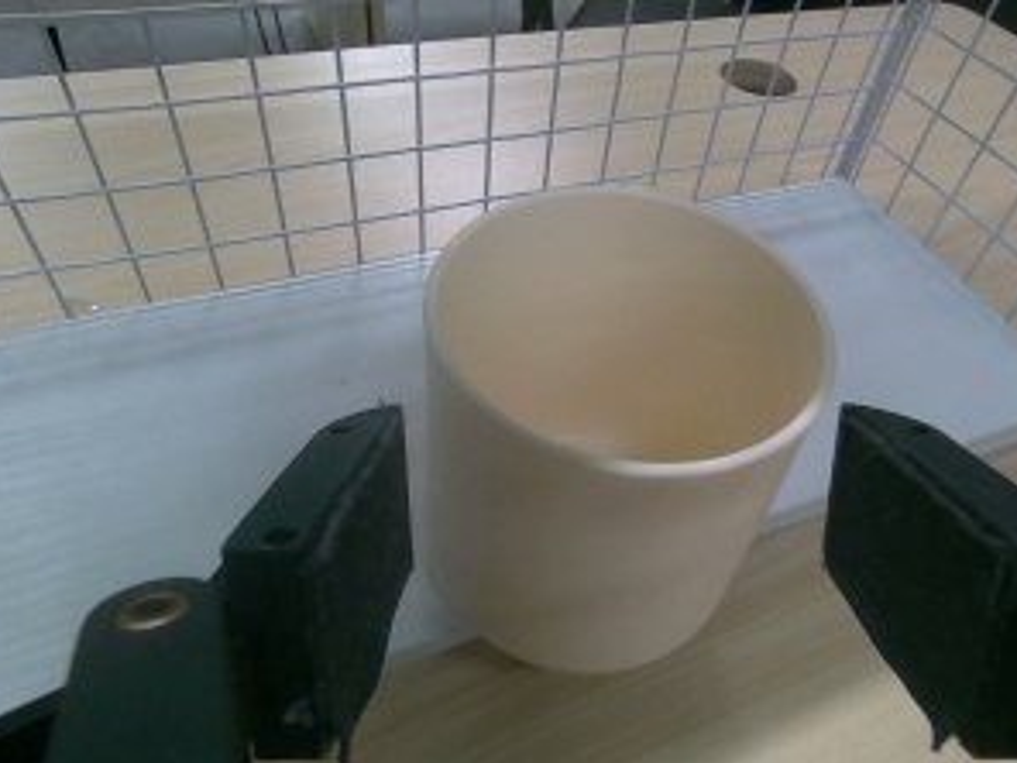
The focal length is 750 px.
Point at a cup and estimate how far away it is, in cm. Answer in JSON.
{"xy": [616, 517], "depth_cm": 12.8}
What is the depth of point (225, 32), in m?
1.616
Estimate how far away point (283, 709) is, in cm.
7.2
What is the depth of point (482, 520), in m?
0.147
